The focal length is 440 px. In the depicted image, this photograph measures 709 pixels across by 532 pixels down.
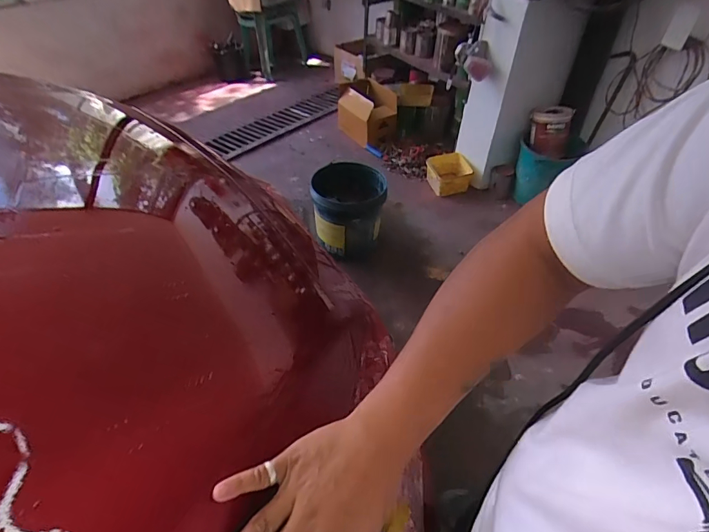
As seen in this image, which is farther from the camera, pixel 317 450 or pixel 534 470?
pixel 317 450

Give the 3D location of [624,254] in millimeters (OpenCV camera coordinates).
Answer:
(175, -7, 283)

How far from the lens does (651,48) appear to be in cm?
193.7

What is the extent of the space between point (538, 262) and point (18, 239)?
1.989 feet

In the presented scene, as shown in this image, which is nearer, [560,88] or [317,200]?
[317,200]

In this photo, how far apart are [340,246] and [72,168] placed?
1.100 metres

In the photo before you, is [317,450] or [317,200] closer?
[317,450]

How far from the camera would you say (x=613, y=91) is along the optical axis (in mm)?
2053

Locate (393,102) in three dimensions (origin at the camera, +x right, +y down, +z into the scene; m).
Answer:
(0.246, -1.022, 2.723)

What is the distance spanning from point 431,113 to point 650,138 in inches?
103.29

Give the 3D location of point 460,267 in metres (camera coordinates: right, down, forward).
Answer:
(0.093, 0.001, 0.382)

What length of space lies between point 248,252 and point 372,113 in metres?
1.851

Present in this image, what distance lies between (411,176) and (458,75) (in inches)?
22.68

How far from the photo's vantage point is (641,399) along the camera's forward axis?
218mm

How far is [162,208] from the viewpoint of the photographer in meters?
1.197

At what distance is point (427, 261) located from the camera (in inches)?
76.60

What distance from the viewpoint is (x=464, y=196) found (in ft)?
7.458

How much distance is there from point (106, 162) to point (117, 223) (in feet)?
0.813

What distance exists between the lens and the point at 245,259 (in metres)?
1.070

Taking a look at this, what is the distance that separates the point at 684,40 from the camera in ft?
5.734

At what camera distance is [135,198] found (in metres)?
1.301

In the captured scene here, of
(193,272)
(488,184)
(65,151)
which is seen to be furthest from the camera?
(488,184)

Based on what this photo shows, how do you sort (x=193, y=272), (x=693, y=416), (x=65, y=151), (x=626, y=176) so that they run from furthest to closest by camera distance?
(x=65, y=151)
(x=193, y=272)
(x=626, y=176)
(x=693, y=416)
